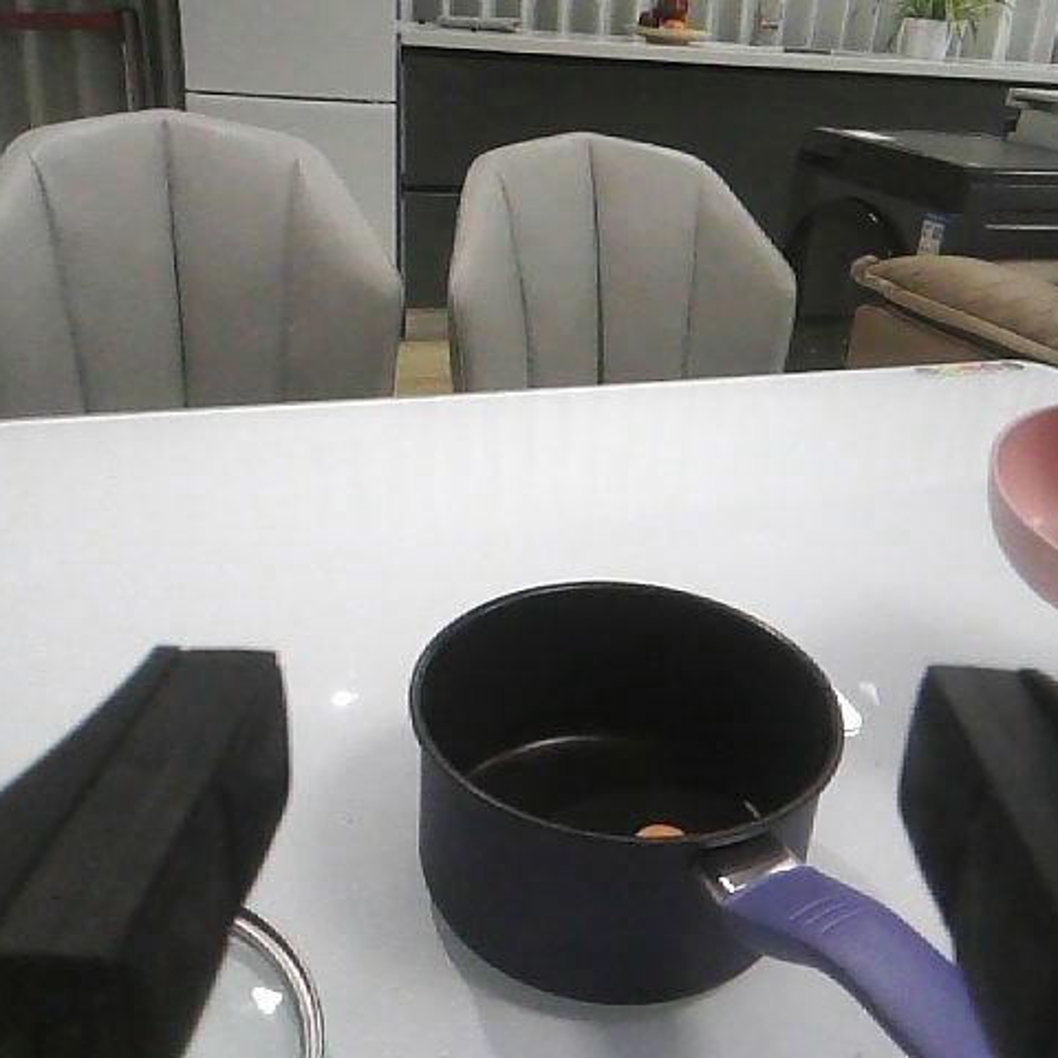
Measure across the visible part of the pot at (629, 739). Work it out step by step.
Real size ≈ 15.7 cm
Edges: (678, 998), (743, 613)
Apparent size = √((743 - 678)² + (998 - 613)²) = 390 px
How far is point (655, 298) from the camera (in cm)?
144.4
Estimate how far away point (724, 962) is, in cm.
39.3
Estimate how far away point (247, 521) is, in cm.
71.6
